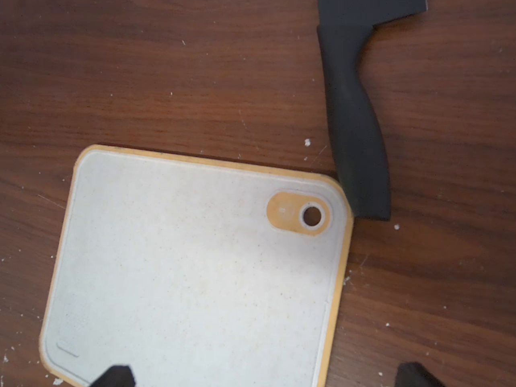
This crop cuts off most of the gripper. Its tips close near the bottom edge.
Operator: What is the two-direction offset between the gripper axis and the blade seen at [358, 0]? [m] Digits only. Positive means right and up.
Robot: (0.071, 0.129)
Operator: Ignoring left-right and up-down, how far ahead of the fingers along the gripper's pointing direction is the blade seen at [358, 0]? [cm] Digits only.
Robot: 16.6
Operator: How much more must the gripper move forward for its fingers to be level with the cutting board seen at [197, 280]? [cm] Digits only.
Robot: 10.1
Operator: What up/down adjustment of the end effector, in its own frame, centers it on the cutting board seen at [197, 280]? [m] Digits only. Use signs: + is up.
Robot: -0.045
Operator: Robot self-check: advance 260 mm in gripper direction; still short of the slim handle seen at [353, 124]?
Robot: No
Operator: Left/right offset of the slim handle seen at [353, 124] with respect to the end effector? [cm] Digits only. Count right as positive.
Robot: 6.2
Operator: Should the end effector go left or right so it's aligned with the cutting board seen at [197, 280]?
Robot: left
